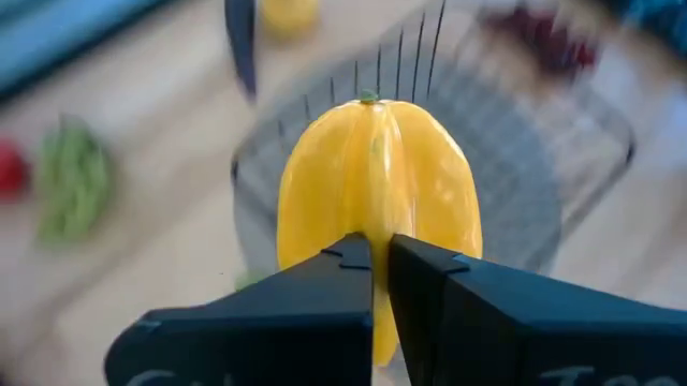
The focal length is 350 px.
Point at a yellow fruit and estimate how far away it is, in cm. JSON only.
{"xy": [298, 20], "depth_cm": 43.2}
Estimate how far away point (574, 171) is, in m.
0.439
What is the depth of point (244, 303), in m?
0.045
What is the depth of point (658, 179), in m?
0.444
